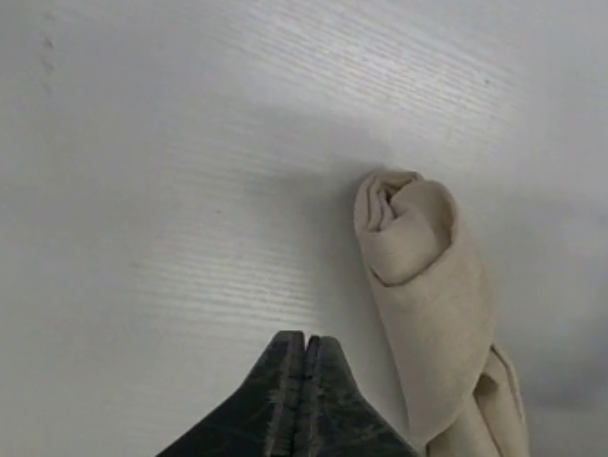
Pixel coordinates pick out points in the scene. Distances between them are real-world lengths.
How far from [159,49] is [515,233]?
0.626 feet

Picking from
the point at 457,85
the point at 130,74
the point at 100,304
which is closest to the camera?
the point at 130,74

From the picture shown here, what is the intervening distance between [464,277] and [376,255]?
3.7cm

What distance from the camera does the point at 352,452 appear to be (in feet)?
0.269

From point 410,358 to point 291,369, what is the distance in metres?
0.161

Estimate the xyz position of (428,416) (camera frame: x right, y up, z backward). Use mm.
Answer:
(49, -74, -272)

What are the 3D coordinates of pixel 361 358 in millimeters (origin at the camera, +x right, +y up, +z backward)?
(28, -62, -333)

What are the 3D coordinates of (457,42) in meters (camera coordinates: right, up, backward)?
(0.066, 0.079, -0.303)

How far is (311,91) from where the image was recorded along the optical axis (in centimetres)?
28.5

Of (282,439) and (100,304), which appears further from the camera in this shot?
(100,304)

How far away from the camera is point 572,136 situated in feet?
1.120

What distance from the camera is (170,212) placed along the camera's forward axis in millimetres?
278

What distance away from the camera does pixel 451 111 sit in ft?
1.023

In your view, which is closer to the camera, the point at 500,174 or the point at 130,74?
the point at 130,74

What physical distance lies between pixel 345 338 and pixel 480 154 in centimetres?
10.5

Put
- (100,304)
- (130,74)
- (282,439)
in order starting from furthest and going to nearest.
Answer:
(100,304) → (130,74) → (282,439)

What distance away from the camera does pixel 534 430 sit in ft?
1.300

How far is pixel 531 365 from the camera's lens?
379 millimetres

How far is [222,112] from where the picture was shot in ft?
0.898

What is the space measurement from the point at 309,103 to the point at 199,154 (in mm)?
49

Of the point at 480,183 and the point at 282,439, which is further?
the point at 480,183

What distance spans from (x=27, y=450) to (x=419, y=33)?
23.3 cm

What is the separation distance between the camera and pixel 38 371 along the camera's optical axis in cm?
27.6
